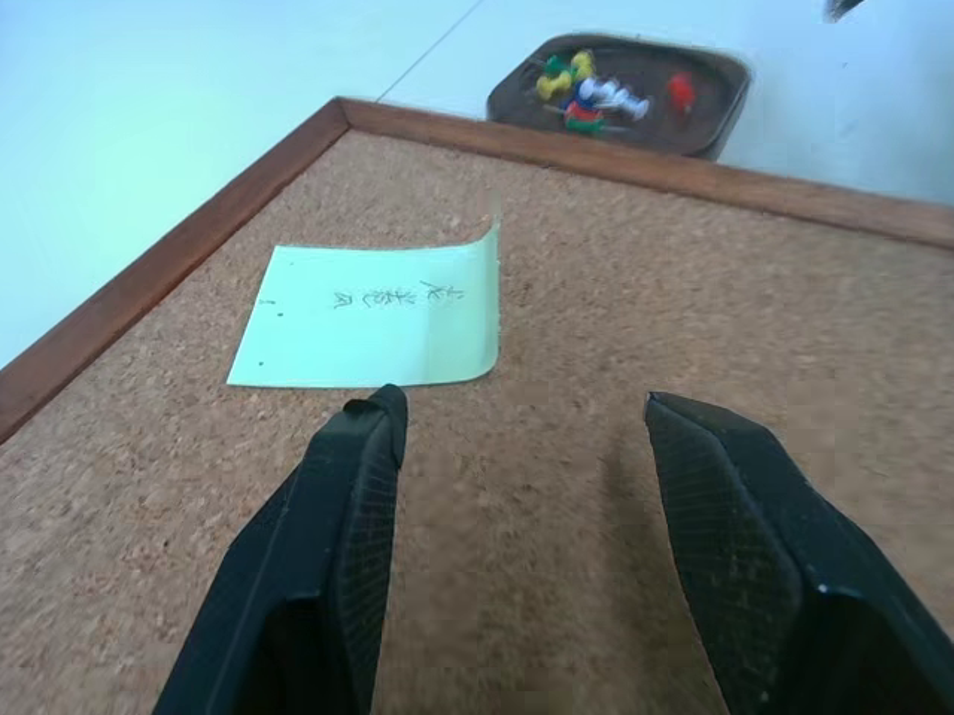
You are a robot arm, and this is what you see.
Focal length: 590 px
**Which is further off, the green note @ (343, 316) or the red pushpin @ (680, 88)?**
The red pushpin, by depth.

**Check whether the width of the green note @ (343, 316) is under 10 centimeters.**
Yep

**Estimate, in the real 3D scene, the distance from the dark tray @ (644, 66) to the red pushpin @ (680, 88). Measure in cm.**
2.6 centimeters

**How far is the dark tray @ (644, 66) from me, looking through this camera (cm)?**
About 23.6 centimeters from the camera.

